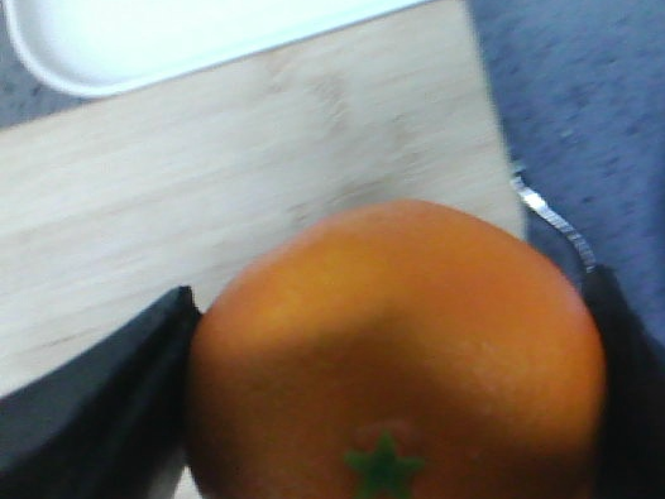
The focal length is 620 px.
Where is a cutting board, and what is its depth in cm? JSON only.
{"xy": [139, 195], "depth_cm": 20.4}
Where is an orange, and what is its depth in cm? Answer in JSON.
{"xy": [397, 372], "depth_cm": 8.3}
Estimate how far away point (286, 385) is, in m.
0.08
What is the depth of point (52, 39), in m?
0.22
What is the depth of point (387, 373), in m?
0.08
